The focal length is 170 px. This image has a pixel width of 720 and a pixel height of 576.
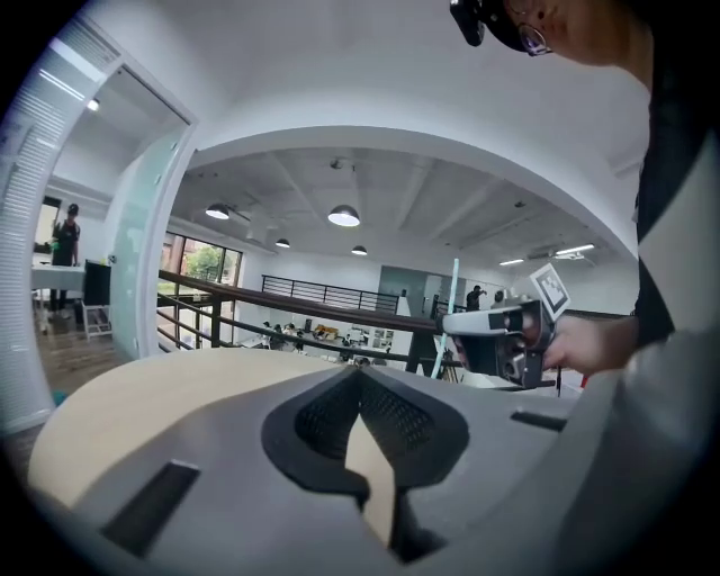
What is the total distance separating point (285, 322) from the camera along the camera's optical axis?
24.296ft

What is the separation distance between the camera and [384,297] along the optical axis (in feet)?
22.10

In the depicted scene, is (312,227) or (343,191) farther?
(312,227)

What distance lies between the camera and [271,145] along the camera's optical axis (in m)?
1.05

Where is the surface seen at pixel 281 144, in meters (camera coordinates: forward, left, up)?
(1.048, 0.609, 1.118)

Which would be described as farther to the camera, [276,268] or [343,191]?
[276,268]

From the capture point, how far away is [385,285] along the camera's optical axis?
6704 millimetres

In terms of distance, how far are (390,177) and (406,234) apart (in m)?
3.29

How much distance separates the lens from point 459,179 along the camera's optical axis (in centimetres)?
289.6

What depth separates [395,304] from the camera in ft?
22.10

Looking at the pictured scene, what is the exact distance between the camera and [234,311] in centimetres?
603.6

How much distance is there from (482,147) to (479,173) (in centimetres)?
262.9

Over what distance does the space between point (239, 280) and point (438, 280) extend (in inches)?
314.67

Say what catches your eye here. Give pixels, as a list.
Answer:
- straw (452, 298)

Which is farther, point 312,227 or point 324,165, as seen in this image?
point 312,227

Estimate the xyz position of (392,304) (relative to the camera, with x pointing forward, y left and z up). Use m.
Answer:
(6.748, -1.344, -0.770)

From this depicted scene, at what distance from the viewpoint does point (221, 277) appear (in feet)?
16.69

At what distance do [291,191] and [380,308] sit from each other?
16.998ft
